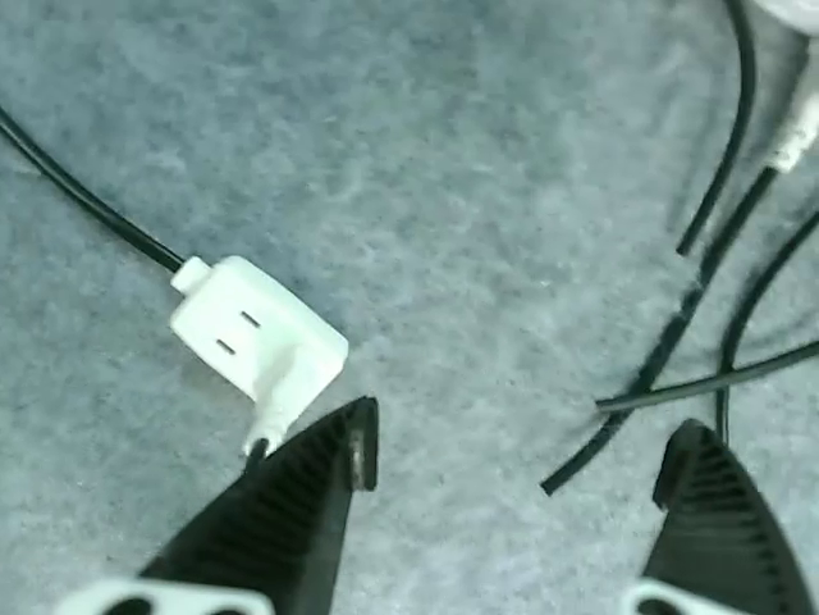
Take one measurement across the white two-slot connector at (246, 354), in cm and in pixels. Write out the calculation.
True size ≈ 4.8 cm
Edge pixels: (183, 302), (308, 406)
Size in the image = √((308 − 183)² + (406 − 302)²) = 163 px
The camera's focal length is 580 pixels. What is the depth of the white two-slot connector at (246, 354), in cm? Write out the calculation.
Distance from the camera = focal length × true size ÷ size in the image = 580 × 4.8 ÷ 163 = 17.1 cm
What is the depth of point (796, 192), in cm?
18.4
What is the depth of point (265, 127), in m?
0.17
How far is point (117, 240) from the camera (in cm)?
18.0
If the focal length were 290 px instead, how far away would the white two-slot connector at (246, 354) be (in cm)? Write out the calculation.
Distance from the camera = focal length × true size ÷ size in the image = 290 × 4.8 ÷ 163 = 8.5 cm
